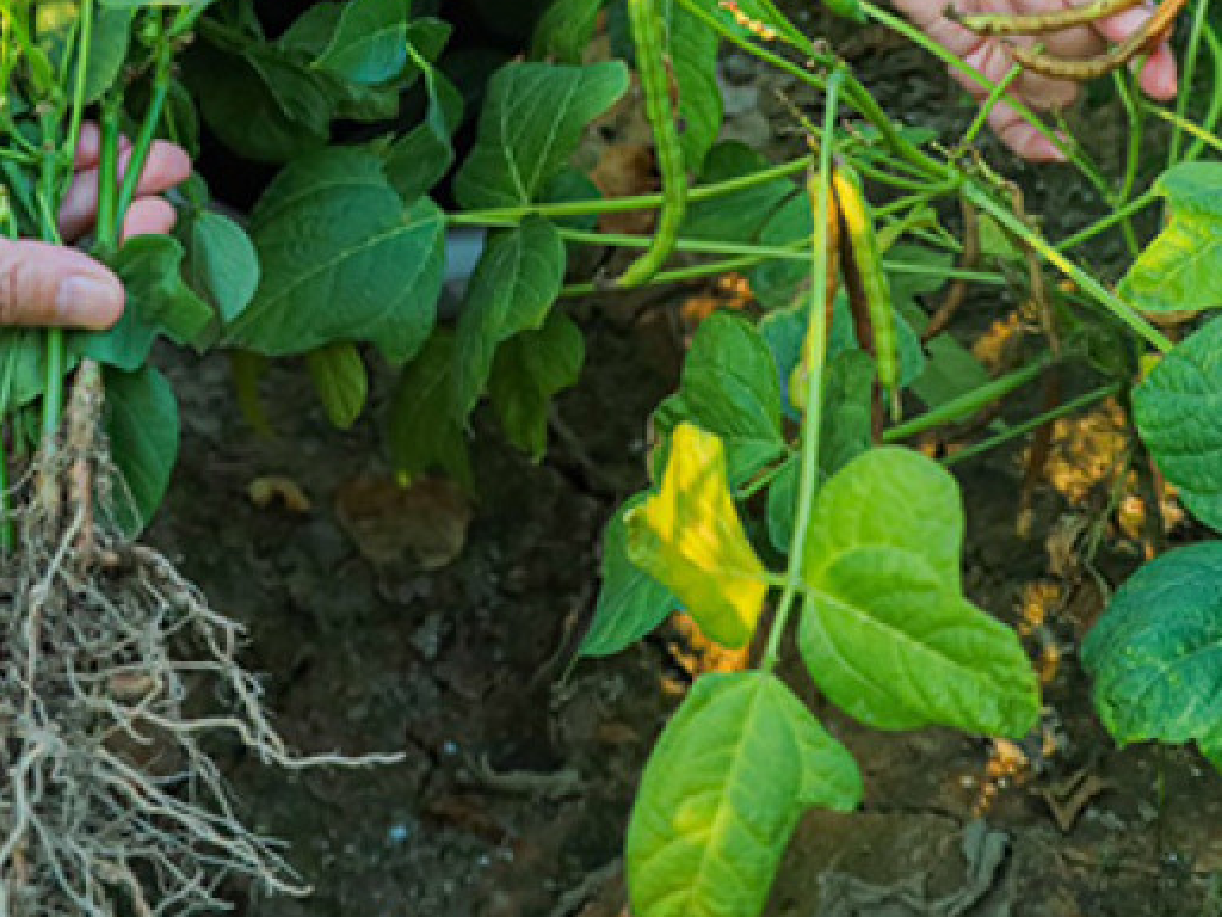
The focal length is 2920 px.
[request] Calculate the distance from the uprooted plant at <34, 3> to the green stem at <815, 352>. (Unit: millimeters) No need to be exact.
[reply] approx. 223 millimetres
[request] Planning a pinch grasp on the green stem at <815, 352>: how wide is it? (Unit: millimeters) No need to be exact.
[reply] approx. 4 millimetres
